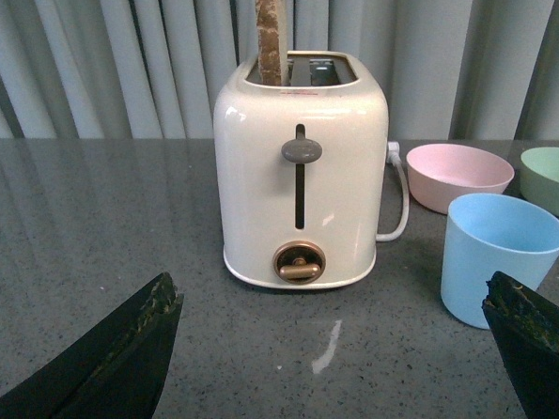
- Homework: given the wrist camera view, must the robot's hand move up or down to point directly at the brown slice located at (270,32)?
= up
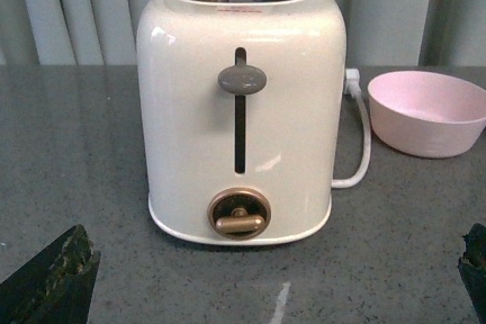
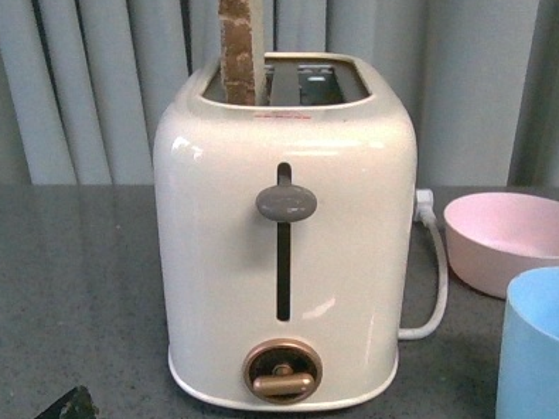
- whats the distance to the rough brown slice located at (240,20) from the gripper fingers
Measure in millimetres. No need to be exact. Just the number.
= 238
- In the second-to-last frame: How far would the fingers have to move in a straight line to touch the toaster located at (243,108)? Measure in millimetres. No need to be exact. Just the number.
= 138
